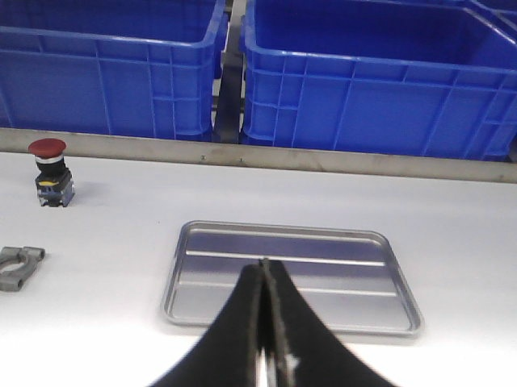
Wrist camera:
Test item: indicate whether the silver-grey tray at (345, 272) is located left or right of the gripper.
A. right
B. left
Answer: A. right
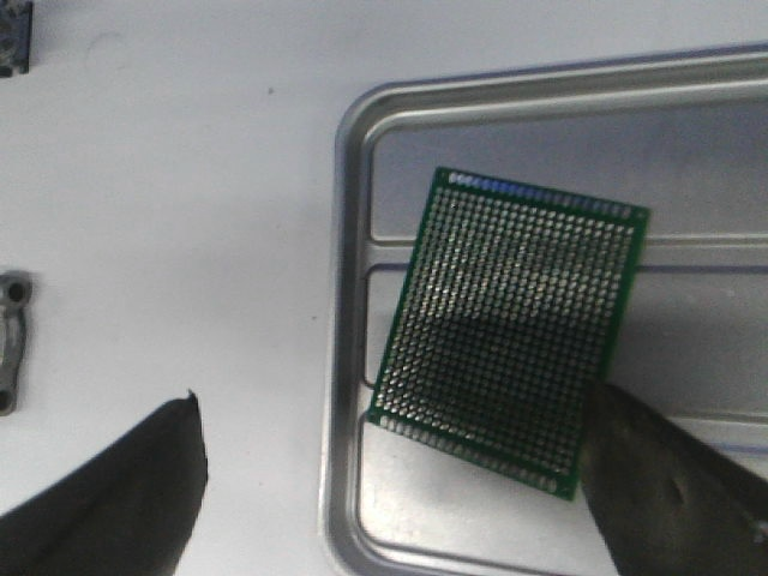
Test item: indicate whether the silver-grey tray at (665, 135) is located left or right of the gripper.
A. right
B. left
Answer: A. right
